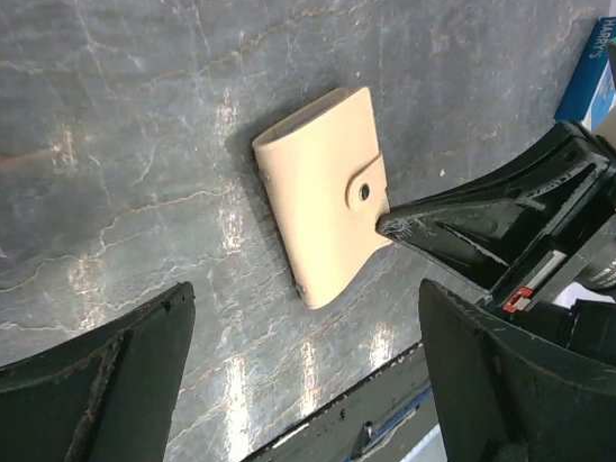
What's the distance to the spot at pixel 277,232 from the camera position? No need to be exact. 24 cm
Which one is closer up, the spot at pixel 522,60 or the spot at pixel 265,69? The spot at pixel 265,69
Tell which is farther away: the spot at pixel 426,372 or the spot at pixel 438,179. The spot at pixel 426,372
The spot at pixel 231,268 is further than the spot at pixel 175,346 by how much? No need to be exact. 9 cm
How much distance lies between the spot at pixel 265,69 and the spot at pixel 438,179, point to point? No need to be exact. 20 cm
